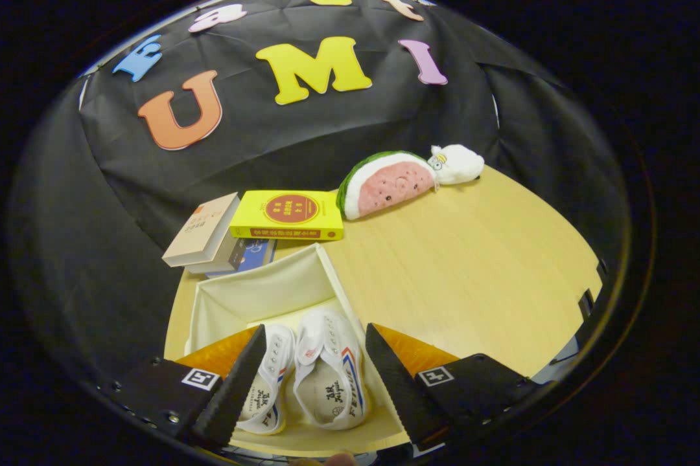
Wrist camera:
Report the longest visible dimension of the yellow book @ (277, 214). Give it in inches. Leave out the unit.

10.5

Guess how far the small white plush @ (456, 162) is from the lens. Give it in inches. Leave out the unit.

19.3

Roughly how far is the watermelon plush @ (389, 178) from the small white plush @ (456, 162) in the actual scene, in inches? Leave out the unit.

10.0

